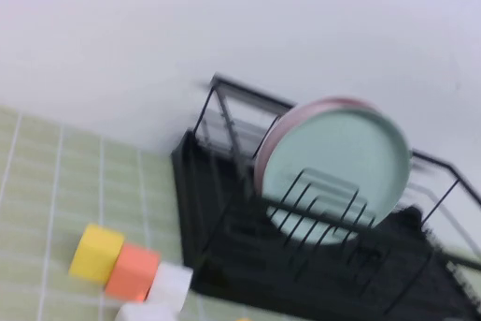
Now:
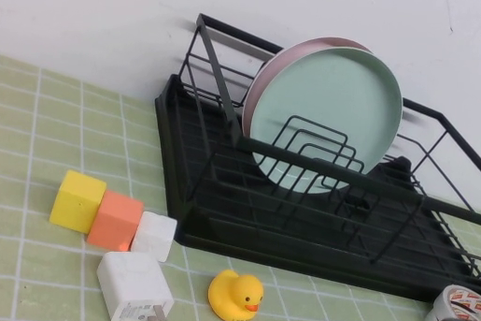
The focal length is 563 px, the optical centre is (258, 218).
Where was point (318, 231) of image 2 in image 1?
[331, 281]
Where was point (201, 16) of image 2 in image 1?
[216, 75]
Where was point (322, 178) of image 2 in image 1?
[334, 229]
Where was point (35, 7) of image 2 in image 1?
[59, 69]
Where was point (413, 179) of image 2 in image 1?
[424, 228]
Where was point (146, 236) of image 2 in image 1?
[161, 287]
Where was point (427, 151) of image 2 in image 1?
[438, 200]
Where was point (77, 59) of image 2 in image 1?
[98, 116]
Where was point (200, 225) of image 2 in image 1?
[214, 275]
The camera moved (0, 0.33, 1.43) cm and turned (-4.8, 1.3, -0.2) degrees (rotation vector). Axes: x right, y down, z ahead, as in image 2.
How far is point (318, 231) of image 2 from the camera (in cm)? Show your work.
In image 1: (331, 281)
Lens distortion: small
Corrected for the turn = (331, 281) rotated by (4.8, -1.3, 0.2) degrees = (318, 234)
Shift in y = 234 - 231 = 3 px, too small to triangulate
Estimated depth ≈ 67.1 cm
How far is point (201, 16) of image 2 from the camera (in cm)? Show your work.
In image 1: (216, 75)
Lens distortion: small
Corrected for the turn = (216, 75) rotated by (4.8, -1.3, 0.2) degrees = (202, 23)
Shift in y = 23 - 16 = 7 px, too small to triangulate
Estimated depth ≈ 70.8 cm
